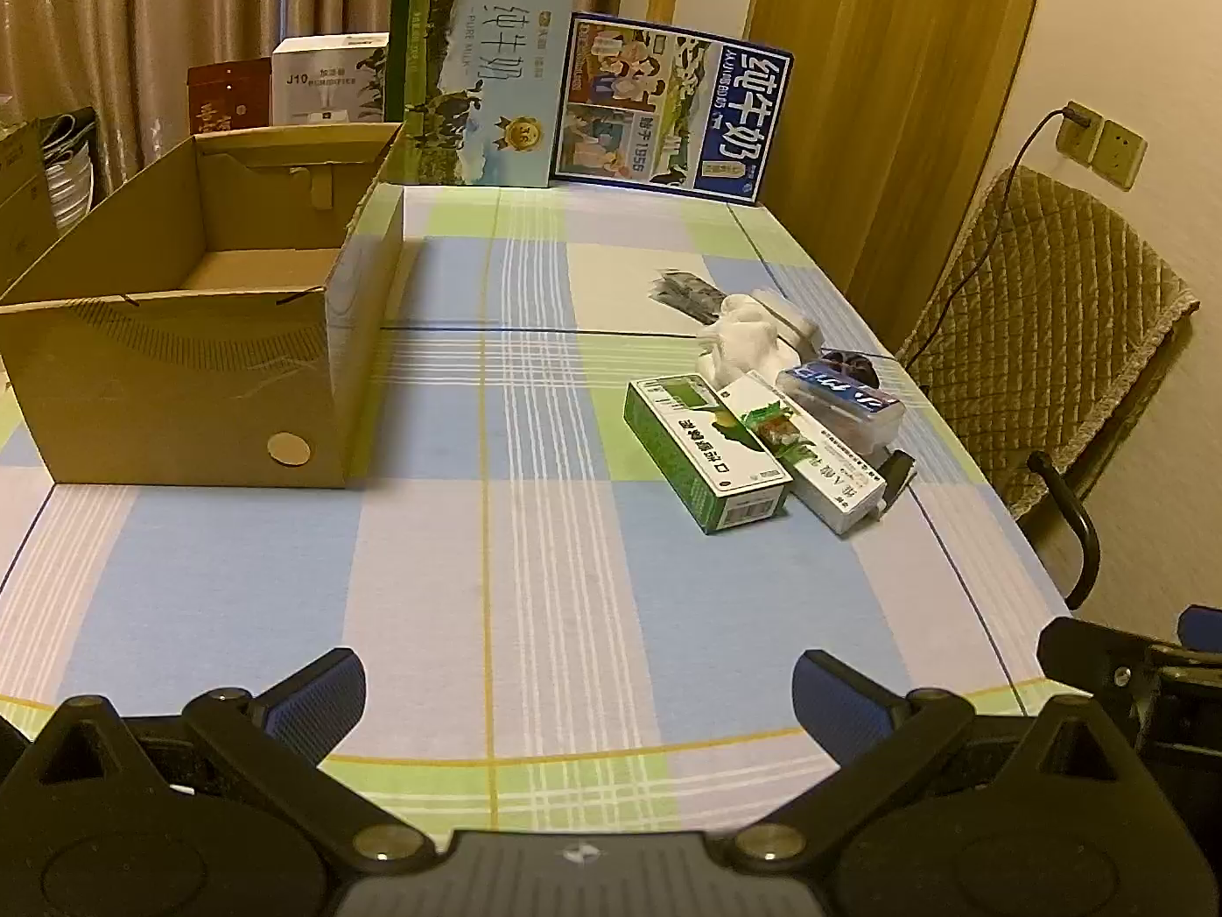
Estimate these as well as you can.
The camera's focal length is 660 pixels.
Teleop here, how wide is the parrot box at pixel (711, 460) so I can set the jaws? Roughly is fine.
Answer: Maybe 0.06 meters.
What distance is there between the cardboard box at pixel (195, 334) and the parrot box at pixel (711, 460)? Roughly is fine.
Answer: About 0.29 meters apart.
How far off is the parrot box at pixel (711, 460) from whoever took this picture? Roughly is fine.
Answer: About 0.38 meters.
